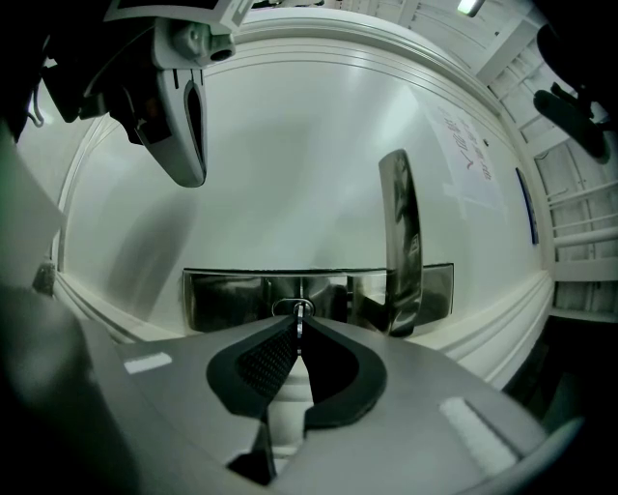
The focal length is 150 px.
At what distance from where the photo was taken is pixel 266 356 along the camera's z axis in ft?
0.239

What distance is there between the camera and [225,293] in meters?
0.127

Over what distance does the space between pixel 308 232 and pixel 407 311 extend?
10.8 cm

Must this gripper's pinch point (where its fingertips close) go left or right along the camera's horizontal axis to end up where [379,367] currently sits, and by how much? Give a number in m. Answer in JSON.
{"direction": "right", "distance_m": 0.039}

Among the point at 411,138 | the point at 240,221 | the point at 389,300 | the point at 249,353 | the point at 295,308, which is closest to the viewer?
the point at 249,353

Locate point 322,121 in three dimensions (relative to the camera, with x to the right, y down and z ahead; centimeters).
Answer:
(2.0, -16.9, 16.4)

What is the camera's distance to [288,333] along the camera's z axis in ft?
0.310

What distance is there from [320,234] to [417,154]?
7.67 inches

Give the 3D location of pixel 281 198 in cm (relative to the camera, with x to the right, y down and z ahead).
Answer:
(-2.8, -5.0, 14.9)

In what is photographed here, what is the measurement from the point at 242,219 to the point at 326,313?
0.125 metres

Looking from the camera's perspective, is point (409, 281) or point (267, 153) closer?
point (409, 281)

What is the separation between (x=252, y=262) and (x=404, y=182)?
14.5 centimetres

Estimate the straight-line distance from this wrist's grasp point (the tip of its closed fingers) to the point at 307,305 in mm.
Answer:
20

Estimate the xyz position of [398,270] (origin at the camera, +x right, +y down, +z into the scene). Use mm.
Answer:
(58, 16, 84)

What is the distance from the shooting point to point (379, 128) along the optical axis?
16.7cm

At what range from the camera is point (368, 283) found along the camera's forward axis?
0.127 meters

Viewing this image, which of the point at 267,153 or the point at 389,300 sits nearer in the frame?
the point at 389,300

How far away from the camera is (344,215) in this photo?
0.150 m

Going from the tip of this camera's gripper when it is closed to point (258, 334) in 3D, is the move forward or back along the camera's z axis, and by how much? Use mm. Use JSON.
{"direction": "back", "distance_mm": 27}

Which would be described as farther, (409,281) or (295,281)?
(295,281)

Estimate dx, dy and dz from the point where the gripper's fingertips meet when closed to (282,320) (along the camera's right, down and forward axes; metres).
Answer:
(-0.011, 0.002, -0.007)

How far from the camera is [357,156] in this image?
0.159 meters

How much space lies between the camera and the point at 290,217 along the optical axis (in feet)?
0.484

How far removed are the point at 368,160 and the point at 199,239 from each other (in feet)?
0.721

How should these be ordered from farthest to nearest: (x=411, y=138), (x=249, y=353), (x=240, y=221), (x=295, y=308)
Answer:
(x=411, y=138) > (x=240, y=221) > (x=295, y=308) > (x=249, y=353)

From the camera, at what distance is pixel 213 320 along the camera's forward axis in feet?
0.404

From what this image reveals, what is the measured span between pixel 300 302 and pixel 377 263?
88mm
